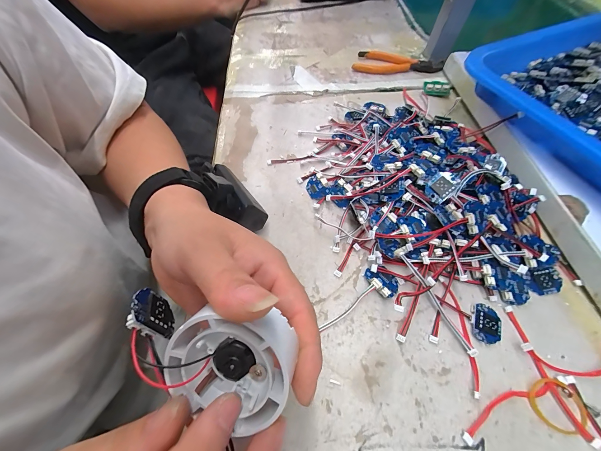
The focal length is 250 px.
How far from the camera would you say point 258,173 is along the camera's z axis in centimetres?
27.6

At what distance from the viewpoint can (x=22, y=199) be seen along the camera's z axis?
13.3 centimetres

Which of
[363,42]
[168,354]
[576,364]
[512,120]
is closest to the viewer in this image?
[168,354]

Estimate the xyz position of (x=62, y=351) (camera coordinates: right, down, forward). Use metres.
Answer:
(-0.137, 0.073, 0.146)

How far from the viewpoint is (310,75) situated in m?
0.386

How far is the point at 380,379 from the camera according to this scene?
17.8 cm

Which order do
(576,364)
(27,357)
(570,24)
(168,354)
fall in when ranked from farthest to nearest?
(570,24) > (576,364) > (27,357) > (168,354)

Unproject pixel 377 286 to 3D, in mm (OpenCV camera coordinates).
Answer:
(63, 50, 206)

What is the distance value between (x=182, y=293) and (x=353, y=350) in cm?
12.7

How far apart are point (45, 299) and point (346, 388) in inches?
7.39

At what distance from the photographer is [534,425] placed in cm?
16.7

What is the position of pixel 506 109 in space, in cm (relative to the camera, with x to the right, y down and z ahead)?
(22.2, -12.6, 27.3)

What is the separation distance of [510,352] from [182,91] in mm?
789

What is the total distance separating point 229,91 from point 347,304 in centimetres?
32.7

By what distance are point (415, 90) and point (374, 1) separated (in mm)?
337

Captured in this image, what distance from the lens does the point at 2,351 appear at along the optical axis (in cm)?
12.5

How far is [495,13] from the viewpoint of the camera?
2.495 ft

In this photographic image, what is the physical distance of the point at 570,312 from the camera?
20.4 centimetres

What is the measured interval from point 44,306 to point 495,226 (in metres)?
0.320

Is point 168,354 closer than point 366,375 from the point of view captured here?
Yes

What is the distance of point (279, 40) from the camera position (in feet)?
1.463

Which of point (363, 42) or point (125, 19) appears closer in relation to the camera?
point (363, 42)

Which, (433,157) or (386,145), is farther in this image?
(386,145)
